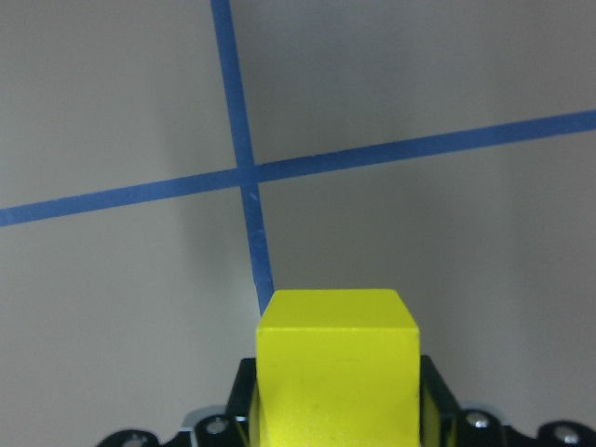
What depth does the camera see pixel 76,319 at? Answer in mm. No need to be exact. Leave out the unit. 252
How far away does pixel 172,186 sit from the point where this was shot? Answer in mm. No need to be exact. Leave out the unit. 240
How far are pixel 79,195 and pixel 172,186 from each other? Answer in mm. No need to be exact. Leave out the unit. 55
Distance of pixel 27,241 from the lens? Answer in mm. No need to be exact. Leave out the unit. 251
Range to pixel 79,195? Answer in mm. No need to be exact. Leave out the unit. 246
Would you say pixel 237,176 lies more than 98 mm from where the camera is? Yes
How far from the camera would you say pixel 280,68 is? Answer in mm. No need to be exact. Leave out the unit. 229
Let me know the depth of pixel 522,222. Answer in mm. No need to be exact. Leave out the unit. 224
